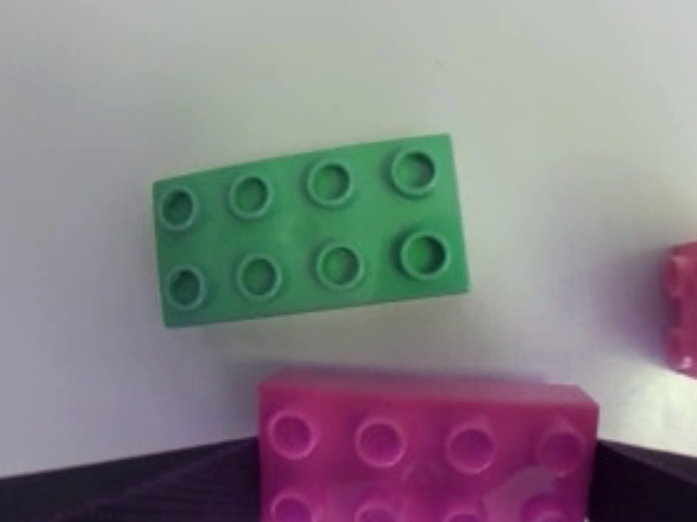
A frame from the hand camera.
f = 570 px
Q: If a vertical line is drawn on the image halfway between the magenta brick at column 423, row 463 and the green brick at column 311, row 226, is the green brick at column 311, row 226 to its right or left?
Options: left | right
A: left
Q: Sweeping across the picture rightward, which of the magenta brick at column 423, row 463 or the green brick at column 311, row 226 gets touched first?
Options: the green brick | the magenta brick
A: the green brick
